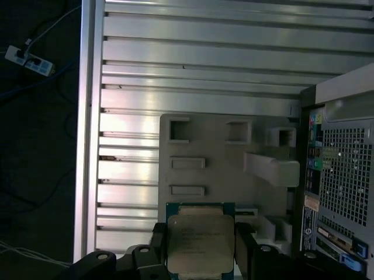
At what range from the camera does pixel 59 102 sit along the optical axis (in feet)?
3.81

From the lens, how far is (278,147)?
386 mm

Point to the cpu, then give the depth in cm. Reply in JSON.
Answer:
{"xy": [200, 241], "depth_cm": 14.6}

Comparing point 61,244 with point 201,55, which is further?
point 61,244

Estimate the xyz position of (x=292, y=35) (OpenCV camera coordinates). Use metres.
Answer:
(0.179, -0.181, 0.385)

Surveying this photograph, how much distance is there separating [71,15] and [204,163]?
1.21m

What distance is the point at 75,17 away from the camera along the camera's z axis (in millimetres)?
1162

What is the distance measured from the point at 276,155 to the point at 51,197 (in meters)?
1.19

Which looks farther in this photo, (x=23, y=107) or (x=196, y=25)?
(x=23, y=107)

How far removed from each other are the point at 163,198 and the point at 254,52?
286 mm

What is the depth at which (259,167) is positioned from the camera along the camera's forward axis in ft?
1.04

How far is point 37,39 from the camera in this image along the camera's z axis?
115.5 cm

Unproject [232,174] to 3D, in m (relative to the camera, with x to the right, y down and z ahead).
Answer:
(0.077, 0.051, 0.384)

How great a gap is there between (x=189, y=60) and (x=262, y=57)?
12.2 cm

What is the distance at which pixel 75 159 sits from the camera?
1172 millimetres

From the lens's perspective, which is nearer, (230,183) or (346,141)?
(346,141)

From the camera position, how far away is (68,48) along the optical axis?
3.806 feet

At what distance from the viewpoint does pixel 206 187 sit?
383 mm
